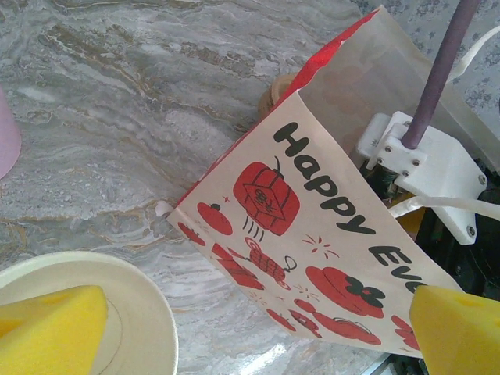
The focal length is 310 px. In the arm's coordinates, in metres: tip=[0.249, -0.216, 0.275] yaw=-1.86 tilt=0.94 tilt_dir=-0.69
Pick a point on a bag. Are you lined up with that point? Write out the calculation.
Bag: at (328, 235)
Spot straight below the gripper: (135, 311)
Error right in the picture ≈ 0.076 m
Error up in the picture ≈ 0.041 m
Picture right, in the arm's axes = (cos(yaw), sin(yaw)) = (cos(-1.86), sin(-1.86)) = (-0.285, -0.958)
Picture up, in the arm's axes = (-sin(yaw), cos(yaw)) = (0.958, -0.285)
Move = error right · picture right + error up · picture up = 0.076 · (-0.285, -0.958) + 0.041 · (0.958, -0.285) = (0.018, -0.084) m
New position = tip + move = (0.249, -0.216) + (0.018, -0.084) = (0.267, -0.300) m
Length of the move = √(0.018² + (-0.084)²) = 0.086 m
Lined up (within 0.02 m)? 0.086 ≥ 0.02, so no
